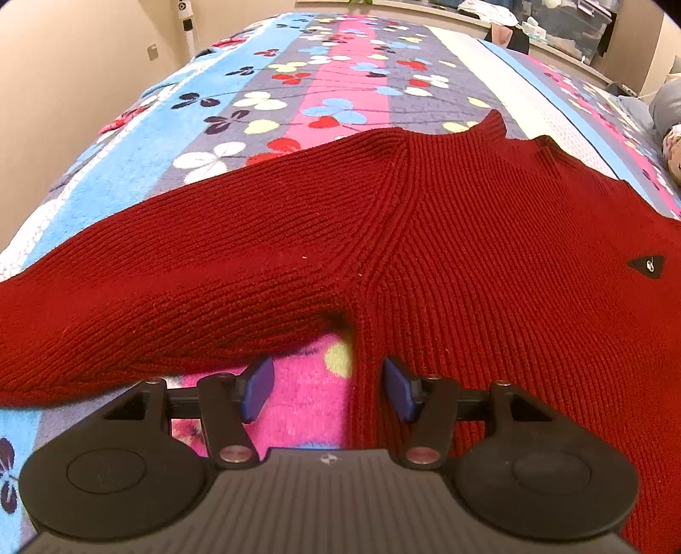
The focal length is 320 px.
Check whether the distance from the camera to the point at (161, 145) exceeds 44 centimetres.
no
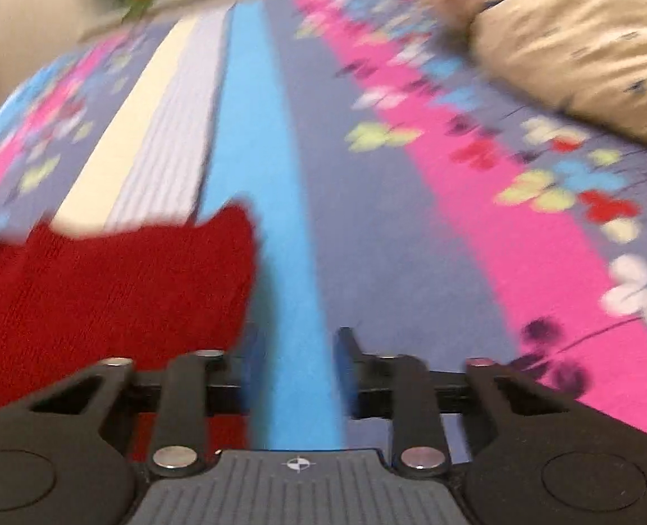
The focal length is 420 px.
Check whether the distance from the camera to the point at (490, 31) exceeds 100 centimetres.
no
